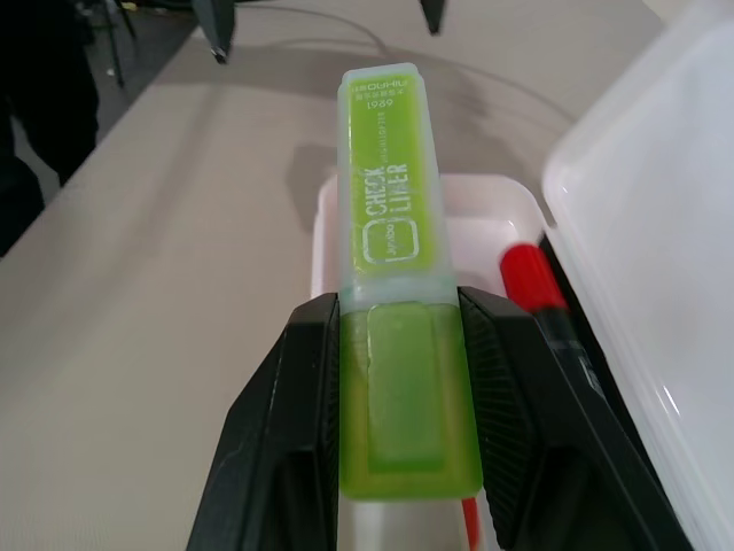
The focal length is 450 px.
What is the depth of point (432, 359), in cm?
8.2
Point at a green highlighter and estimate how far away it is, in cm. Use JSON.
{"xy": [408, 444], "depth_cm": 7.6}
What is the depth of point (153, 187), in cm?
25.1
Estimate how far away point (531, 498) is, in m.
0.061
